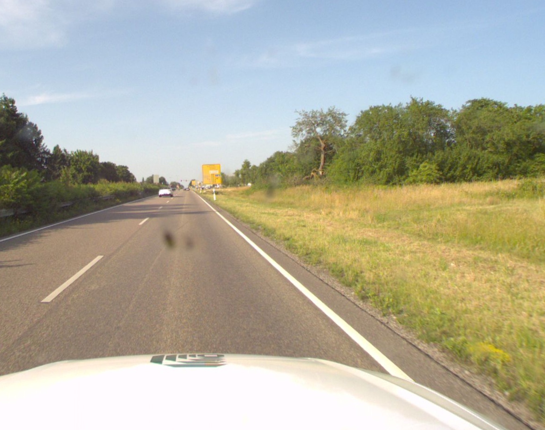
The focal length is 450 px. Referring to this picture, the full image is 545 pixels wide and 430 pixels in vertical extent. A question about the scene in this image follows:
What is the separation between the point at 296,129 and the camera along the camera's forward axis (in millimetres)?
61861

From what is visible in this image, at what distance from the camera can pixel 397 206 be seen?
21502 millimetres

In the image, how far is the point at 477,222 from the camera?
43.3ft

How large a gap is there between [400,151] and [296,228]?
101ft

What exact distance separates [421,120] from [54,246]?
38049mm

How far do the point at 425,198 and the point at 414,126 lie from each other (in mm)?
19385

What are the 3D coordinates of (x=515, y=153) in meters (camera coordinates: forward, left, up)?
(47.32, -21.74, 5.85)

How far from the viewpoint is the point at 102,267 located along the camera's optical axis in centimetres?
811

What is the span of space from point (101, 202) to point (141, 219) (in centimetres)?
1262

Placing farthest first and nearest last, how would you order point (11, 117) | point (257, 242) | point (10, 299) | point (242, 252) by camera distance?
point (11, 117) > point (257, 242) > point (242, 252) > point (10, 299)

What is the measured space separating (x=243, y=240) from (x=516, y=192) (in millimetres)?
18814

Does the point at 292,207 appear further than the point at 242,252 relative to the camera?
Yes

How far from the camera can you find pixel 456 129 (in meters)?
51.1

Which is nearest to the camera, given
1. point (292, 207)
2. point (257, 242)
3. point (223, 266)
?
point (223, 266)

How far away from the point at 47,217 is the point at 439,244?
15.2m

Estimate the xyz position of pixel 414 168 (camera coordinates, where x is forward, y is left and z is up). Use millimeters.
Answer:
(43479, -12030, 4176)

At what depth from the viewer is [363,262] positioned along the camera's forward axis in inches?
349

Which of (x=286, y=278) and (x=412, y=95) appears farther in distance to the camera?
(x=412, y=95)

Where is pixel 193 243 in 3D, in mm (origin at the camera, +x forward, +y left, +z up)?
(11694, 2146, -749)

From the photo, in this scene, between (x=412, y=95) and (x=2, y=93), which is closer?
(x=412, y=95)

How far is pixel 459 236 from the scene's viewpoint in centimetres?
1262

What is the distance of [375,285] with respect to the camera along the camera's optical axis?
7289 mm

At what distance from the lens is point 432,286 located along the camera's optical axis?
7.08 metres
